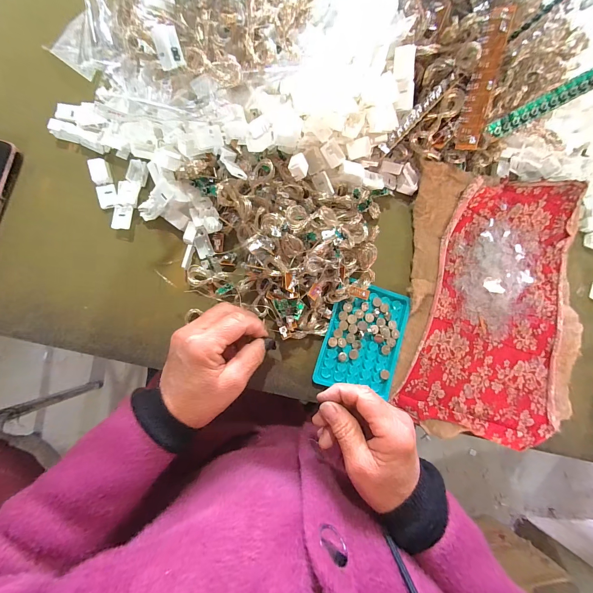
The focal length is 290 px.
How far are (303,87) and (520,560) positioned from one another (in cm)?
130.3

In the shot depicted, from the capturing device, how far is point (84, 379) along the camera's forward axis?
3.060ft

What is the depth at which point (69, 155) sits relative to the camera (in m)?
0.330

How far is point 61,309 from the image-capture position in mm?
315

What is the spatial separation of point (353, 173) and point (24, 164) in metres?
0.366

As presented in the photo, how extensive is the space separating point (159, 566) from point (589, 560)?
1314mm

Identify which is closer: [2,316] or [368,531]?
[368,531]

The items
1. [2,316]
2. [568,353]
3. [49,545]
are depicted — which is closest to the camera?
[49,545]

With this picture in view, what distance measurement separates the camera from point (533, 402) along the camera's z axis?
1.195 ft

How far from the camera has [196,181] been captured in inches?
12.43

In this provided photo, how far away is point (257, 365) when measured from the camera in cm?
28.4

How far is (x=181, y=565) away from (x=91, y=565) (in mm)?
56

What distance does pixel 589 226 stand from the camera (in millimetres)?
403

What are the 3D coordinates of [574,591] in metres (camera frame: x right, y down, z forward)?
(0.820, 0.870, 0.853)

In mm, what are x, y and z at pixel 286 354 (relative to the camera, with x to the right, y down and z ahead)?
(-12, 68, 342)

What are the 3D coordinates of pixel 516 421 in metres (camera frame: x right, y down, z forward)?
(0.272, 0.155, 0.358)

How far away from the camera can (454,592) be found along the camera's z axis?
230 mm

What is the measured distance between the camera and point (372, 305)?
1.156ft

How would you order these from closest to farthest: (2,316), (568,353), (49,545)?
(49,545)
(2,316)
(568,353)

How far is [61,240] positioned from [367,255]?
13.46 inches

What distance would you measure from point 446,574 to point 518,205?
42.1 cm

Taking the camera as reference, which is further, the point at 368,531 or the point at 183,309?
the point at 183,309

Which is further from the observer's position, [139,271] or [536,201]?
[536,201]
